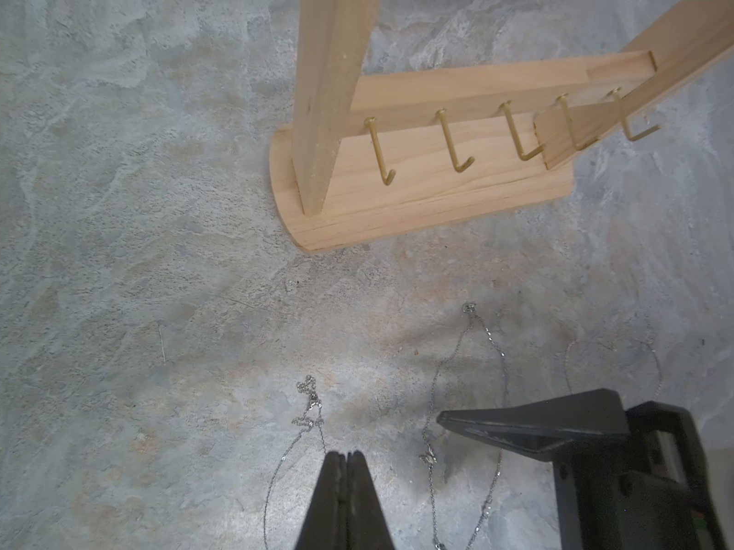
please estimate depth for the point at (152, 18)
21.2 centimeters

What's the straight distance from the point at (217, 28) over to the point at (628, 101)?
27.6 centimeters

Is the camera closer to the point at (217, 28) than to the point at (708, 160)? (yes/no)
yes

